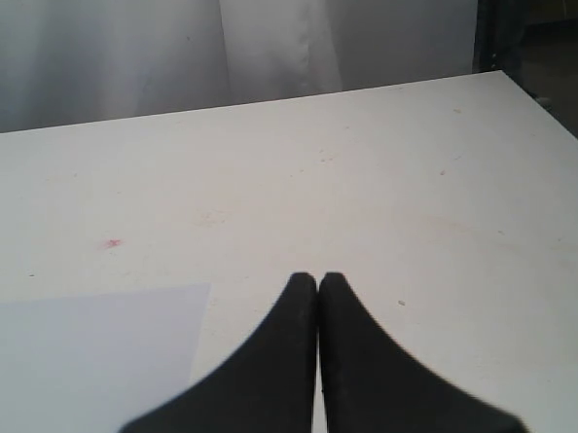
find the forward offset of the paper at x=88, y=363 from the fingertips along the gripper's axis
Options: 0.308 m | 0.096 m | 0.172 m

0.172 m

how much to move the arm left or right and up or down so it lines up with the paper
Options: right: 0.151 m, down: 0.146 m | right: 0.151 m, up: 0.146 m | left: 0.151 m, up: 0.146 m | left: 0.151 m, down: 0.146 m

left: 0.151 m, down: 0.146 m

